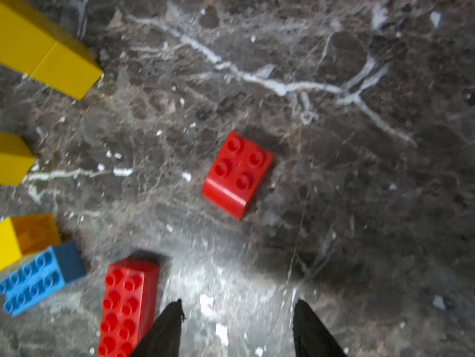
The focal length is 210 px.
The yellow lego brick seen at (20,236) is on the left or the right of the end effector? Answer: left
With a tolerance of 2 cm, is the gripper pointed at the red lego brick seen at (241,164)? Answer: no
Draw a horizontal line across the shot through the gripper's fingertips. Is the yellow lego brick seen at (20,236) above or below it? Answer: above
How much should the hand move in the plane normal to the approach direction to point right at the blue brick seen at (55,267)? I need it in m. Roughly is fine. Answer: left by 0.14 m, down by 0.04 m
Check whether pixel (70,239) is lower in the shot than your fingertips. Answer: no
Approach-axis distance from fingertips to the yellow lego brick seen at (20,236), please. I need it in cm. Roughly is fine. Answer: 7 cm
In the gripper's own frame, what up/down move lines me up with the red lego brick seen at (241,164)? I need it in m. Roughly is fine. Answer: up by 0.04 m
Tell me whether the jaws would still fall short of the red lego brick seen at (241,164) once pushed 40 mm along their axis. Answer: yes
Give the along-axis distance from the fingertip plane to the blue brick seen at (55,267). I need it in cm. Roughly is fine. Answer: 6 cm
